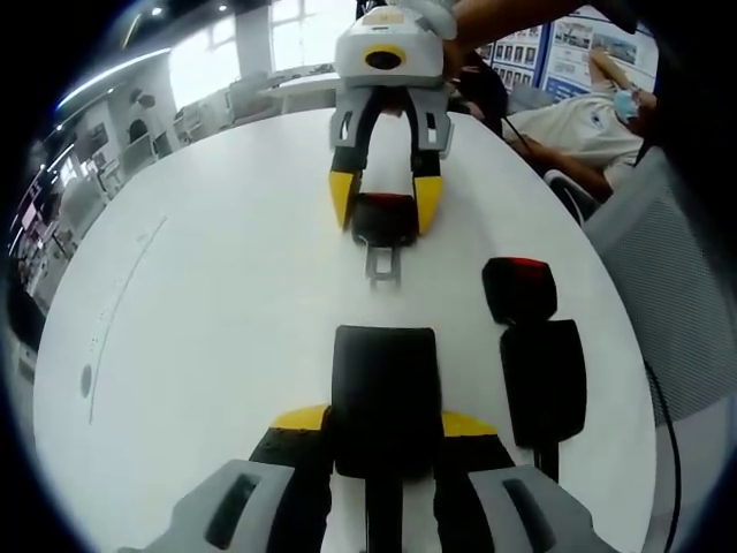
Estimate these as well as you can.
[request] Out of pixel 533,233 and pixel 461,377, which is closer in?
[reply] pixel 461,377
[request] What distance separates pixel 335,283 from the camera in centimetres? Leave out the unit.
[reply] 17.2
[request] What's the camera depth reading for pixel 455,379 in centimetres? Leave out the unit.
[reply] 13.4
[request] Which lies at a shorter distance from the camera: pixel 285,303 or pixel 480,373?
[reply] pixel 480,373
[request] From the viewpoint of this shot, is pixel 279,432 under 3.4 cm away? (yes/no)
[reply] no
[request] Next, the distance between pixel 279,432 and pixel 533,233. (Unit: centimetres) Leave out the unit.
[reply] 27.1
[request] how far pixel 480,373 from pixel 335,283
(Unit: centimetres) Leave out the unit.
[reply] 11.5
